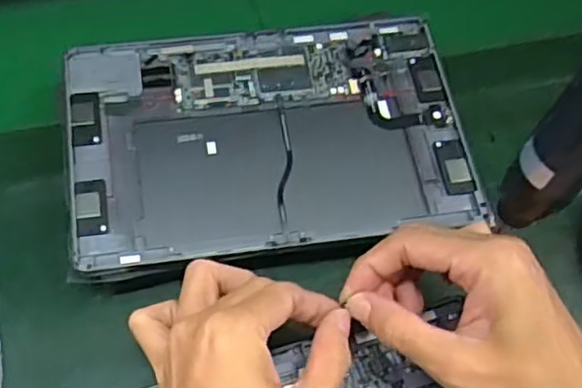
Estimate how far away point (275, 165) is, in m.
0.416
